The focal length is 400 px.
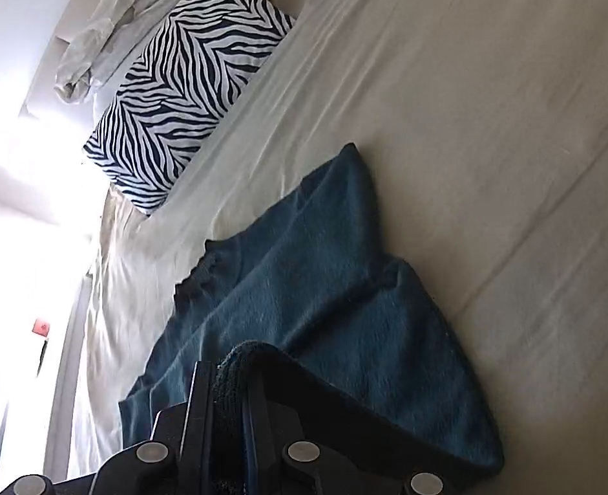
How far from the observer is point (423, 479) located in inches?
2.73

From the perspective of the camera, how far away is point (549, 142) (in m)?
0.24

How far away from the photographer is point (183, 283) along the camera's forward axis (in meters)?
0.59

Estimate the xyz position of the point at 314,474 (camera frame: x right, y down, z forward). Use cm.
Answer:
(0.4, 4.5, 7.0)

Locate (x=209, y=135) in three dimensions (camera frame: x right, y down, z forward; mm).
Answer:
(-212, -260, 879)

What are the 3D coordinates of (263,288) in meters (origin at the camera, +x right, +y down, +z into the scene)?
(-0.042, 0.043, 0.423)

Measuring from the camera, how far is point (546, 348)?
0.630 feet

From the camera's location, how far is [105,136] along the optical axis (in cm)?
92.5

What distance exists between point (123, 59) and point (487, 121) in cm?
97.0

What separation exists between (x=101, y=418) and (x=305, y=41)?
2.697 feet

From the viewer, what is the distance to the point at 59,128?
70.15 inches

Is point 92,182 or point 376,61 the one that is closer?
point 376,61

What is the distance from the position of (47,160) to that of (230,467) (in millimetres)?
2436

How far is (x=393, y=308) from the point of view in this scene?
0.908 ft

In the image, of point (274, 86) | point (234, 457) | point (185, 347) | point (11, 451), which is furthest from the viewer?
point (11, 451)

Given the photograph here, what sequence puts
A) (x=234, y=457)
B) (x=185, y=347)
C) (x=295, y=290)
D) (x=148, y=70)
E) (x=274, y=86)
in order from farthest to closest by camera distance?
(x=148, y=70) → (x=274, y=86) → (x=185, y=347) → (x=295, y=290) → (x=234, y=457)

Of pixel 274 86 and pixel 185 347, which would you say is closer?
pixel 185 347

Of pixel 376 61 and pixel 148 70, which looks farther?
pixel 148 70

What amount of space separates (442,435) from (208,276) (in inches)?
16.19

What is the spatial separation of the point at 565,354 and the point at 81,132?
7.336 feet

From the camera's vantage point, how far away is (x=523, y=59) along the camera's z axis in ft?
0.89

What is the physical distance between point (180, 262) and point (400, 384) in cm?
50.7

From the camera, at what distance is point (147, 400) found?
0.54 m
